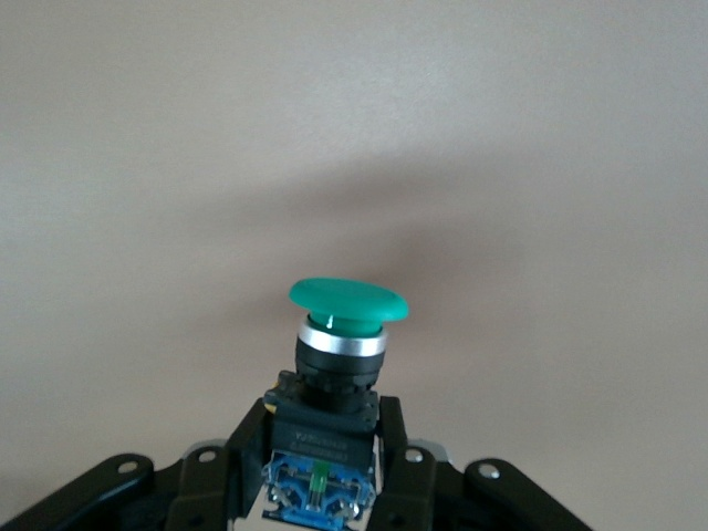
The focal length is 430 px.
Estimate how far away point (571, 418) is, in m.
0.365
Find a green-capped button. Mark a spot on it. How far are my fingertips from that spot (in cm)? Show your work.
Where the fingertips would meet: pixel (328, 423), depth ≈ 16.4 cm
Green-capped button: pixel (350, 309), depth ≈ 13.4 cm
Forward = object depth - fingertip depth = 13.4 - 16.4 = -3.0 cm
Right of the fingertips ≈ 0.9 cm
Down from the fingertips ≈ -4.7 cm
Distance = √(forward² + right² + down²) = √((-3.0)² + 0.9² + (-4.7)²) = 5.6 cm
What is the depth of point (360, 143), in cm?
30.9
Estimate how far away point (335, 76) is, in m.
0.297
